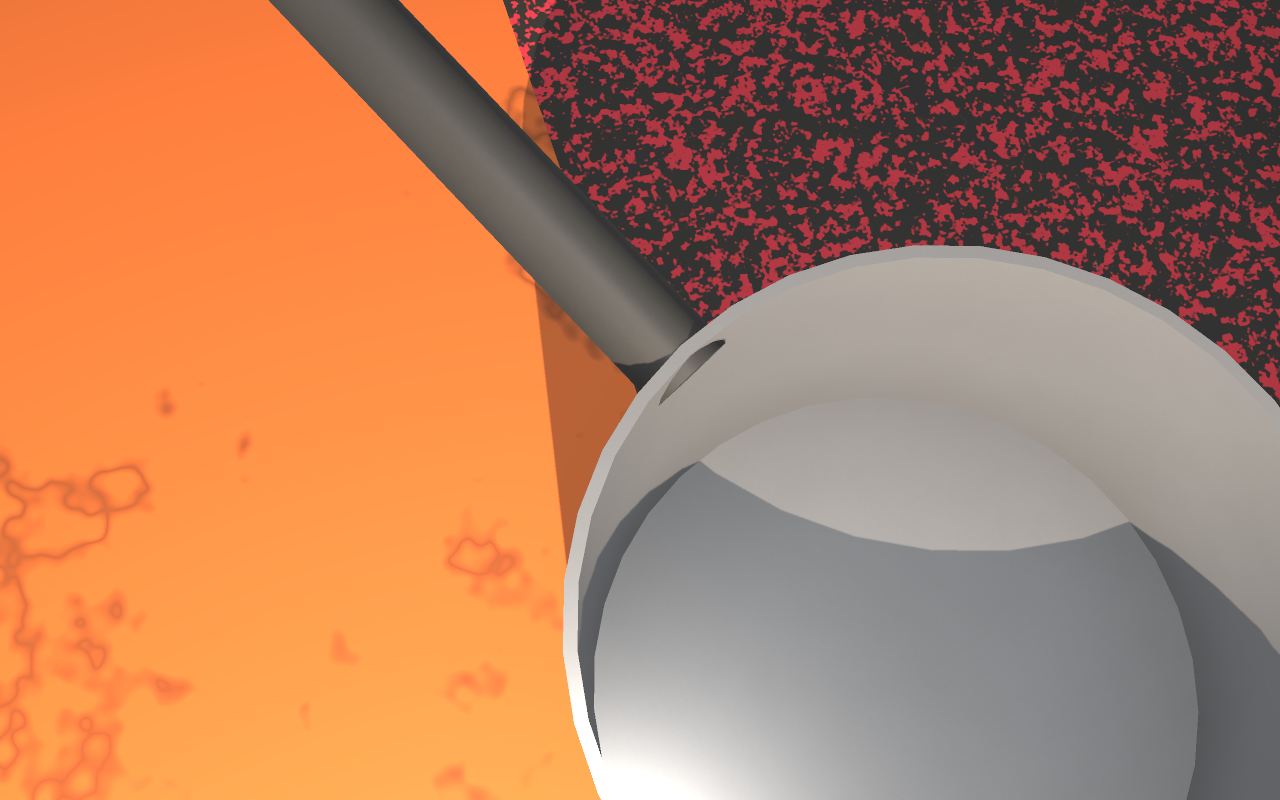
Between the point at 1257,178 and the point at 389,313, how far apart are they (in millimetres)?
258

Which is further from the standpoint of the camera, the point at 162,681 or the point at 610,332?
the point at 162,681

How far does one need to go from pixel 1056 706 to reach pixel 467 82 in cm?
22.0

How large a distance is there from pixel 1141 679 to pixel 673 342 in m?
0.17

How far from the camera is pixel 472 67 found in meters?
0.48

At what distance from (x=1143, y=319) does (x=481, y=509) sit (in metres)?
0.18

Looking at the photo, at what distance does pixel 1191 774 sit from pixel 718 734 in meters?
0.12

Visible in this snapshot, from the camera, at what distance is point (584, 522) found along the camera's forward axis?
0.33 metres

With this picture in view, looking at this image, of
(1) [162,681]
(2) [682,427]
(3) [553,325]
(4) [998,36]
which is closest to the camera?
(2) [682,427]

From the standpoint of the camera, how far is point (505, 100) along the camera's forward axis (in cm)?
47.3

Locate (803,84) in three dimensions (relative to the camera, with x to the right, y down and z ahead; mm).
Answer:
(49, -95, 476)

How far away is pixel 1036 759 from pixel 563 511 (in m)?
0.14

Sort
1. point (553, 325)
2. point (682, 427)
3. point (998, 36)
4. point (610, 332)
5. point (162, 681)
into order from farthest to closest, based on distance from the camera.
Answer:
1. point (998, 36)
2. point (553, 325)
3. point (162, 681)
4. point (682, 427)
5. point (610, 332)

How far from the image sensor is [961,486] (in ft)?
1.42

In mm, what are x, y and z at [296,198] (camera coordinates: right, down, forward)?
(-100, -59, 461)

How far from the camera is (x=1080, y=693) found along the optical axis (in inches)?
16.35

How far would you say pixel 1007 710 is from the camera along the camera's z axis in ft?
1.36

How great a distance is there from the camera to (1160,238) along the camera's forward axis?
462 mm

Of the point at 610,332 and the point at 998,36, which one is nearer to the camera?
the point at 610,332

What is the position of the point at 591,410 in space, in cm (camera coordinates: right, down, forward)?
(-1.4, 0.3, 44.2)

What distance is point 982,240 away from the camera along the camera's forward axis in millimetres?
461

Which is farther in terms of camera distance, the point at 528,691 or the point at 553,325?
the point at 553,325

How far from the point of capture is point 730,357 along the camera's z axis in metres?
0.37
